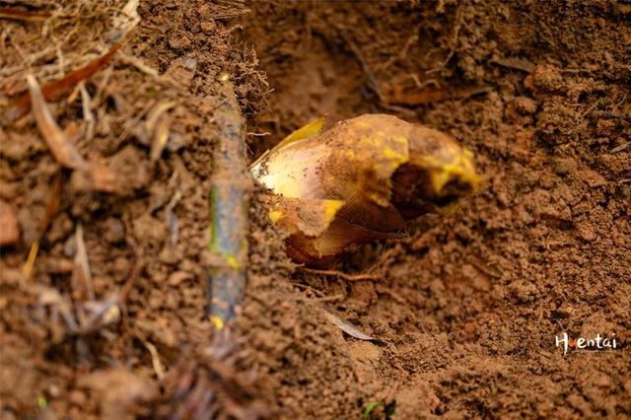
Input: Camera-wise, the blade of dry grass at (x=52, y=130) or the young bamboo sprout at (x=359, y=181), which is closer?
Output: the blade of dry grass
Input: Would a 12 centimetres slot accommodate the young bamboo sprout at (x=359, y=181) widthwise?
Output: yes
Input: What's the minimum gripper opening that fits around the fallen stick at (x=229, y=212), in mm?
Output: 22 millimetres
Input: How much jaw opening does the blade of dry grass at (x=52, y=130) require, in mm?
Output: 11 millimetres
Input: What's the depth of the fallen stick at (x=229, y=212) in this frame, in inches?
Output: 22.2 inches
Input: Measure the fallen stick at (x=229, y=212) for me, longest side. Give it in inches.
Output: 6.2 inches
